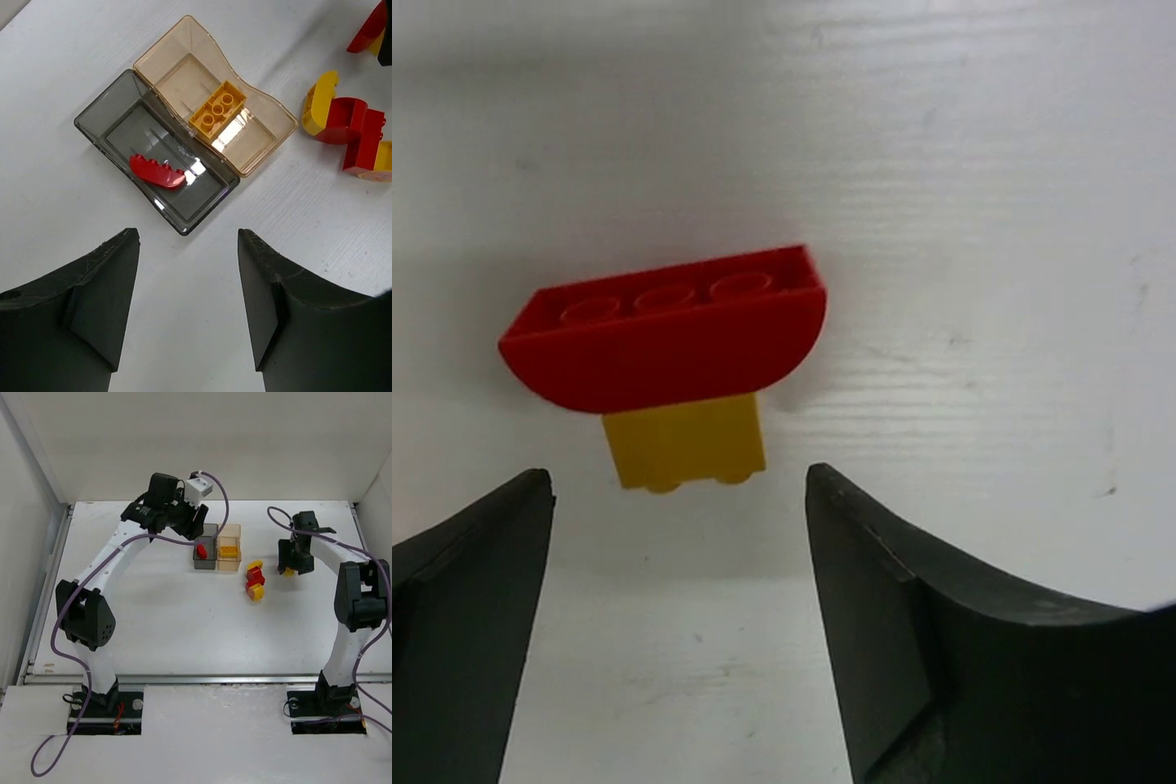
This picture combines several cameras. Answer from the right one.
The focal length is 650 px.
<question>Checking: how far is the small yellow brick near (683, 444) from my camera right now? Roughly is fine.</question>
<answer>13 cm</answer>
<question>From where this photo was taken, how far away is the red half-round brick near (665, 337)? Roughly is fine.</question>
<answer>12 cm</answer>
